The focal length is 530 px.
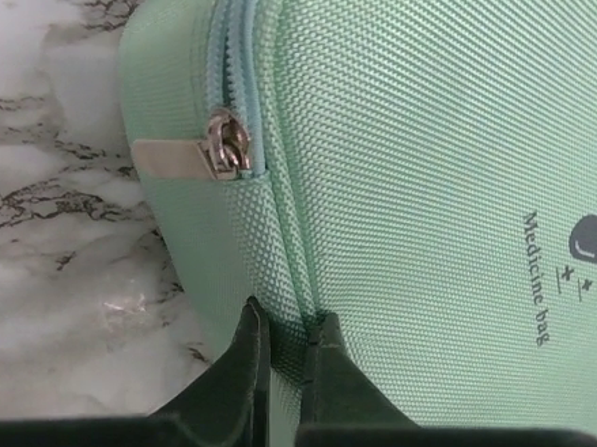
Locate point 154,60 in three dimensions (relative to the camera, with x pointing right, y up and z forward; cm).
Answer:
(-3.7, 4.2, 14.2)

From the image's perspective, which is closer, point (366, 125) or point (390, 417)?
point (390, 417)

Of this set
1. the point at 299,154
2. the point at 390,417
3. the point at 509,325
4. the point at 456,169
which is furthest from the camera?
the point at 509,325

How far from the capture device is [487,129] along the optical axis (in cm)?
14.8

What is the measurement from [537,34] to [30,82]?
0.150 m

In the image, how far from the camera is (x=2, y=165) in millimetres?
166

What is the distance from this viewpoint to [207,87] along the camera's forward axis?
0.118m

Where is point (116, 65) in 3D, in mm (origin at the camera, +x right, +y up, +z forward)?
(-59, 51, 178)

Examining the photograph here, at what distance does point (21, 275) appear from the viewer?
17.4 centimetres

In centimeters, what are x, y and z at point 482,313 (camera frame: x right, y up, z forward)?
(5.8, -2.8, 16.4)

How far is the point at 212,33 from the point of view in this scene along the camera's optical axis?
0.378 ft

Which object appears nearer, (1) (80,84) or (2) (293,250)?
(2) (293,250)

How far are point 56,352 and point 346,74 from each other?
0.136 meters

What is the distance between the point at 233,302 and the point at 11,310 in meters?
0.079

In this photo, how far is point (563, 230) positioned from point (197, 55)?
12.9 centimetres

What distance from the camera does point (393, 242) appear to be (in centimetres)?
14.1

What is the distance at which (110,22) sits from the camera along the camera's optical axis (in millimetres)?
175

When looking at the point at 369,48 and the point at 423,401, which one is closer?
the point at 369,48

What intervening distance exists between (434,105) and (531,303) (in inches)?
3.16

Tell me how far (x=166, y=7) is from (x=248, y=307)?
0.083 meters

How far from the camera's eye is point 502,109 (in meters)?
0.149

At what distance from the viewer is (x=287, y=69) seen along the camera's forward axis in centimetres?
11.6

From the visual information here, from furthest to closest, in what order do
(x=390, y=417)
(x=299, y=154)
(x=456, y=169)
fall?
(x=456, y=169)
(x=299, y=154)
(x=390, y=417)
